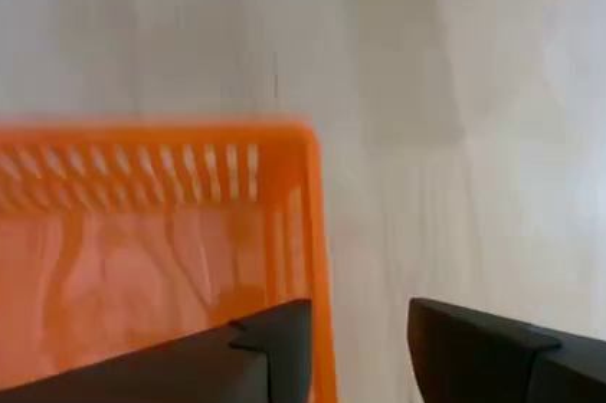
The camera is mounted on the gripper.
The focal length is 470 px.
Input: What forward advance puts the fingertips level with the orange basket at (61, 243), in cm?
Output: 6.8
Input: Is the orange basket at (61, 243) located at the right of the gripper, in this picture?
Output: no
